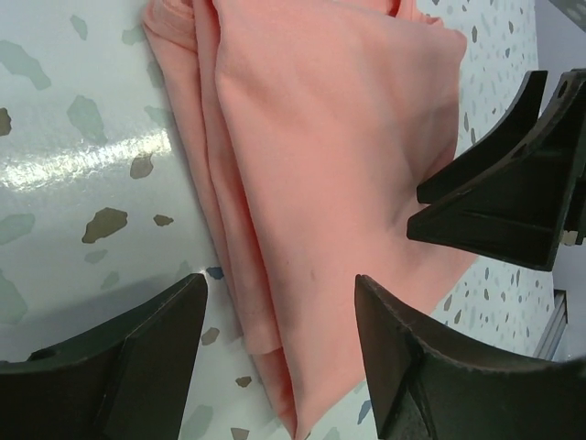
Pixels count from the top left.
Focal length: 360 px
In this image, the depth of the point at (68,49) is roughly 13.3 centimeters.
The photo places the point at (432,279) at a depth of 27.3 centimeters.
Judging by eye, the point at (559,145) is 17.6 centimeters from the camera.
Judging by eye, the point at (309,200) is 18.3 centimeters from the camera.
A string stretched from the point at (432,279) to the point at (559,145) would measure 13.0 centimeters.
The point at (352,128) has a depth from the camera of 21.1 centimeters.
